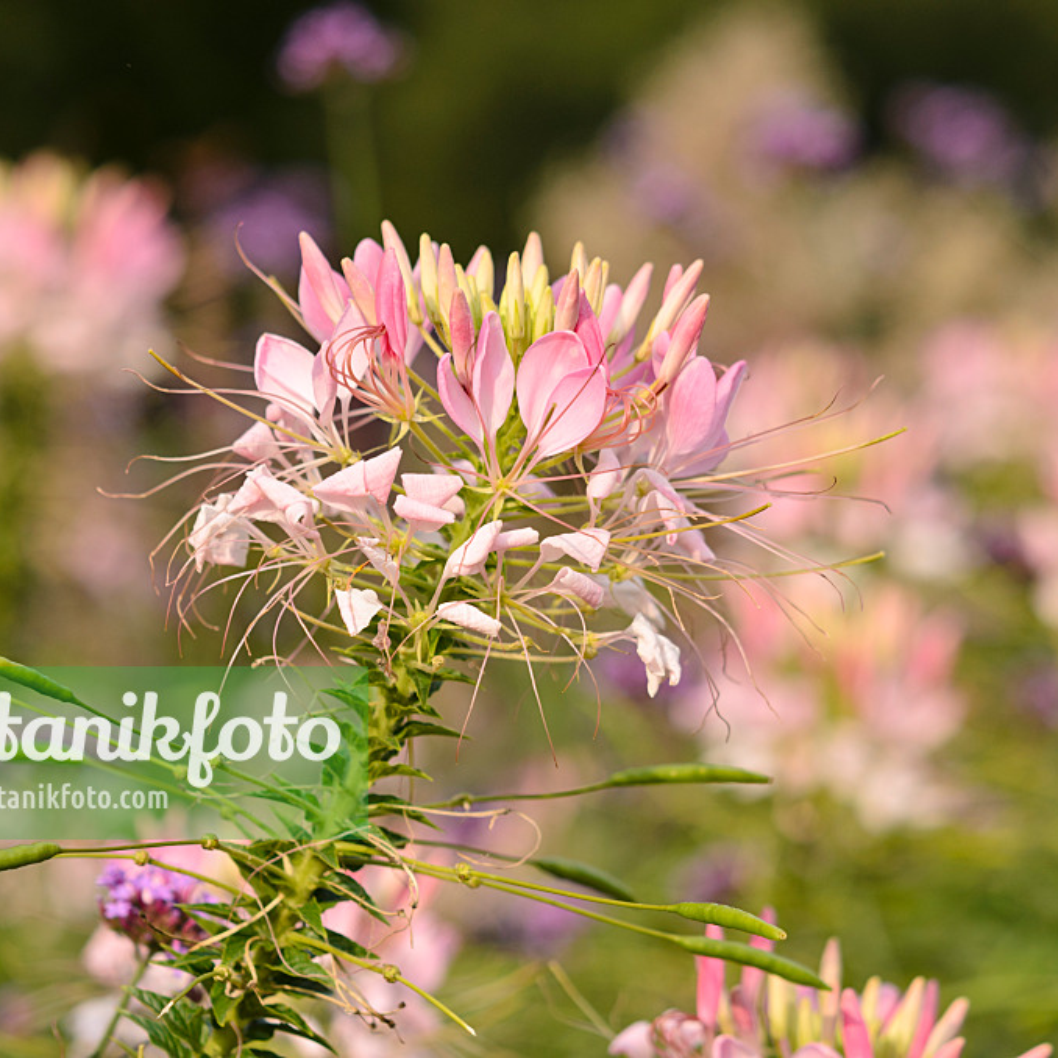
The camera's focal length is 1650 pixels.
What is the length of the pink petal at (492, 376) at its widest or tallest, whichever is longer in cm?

2.9

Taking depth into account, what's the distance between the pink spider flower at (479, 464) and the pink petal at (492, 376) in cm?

2.5

